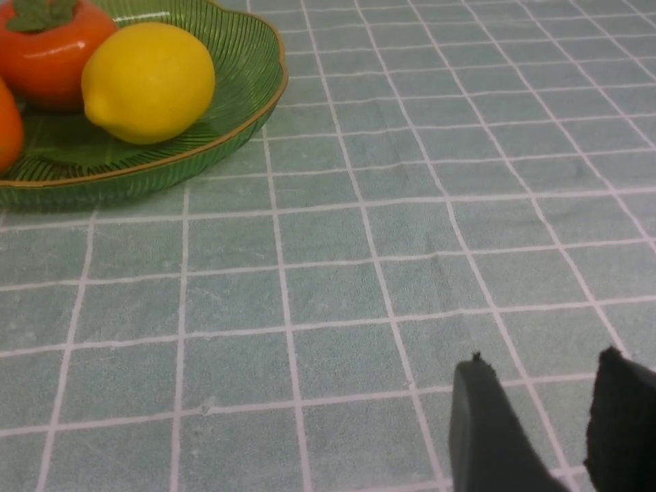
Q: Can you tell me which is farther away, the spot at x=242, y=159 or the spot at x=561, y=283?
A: The spot at x=242, y=159 sits farther back.
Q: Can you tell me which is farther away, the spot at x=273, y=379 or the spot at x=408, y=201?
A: The spot at x=408, y=201 sits farther back.
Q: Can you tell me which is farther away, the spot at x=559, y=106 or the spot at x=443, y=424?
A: The spot at x=559, y=106 sits farther back.
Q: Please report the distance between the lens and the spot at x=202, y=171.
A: The spot at x=202, y=171 sits about 368 mm away.
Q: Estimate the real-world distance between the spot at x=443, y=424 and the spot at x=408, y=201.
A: That's roughly 144 mm.
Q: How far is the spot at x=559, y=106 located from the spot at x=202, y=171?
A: My estimate is 247 mm.
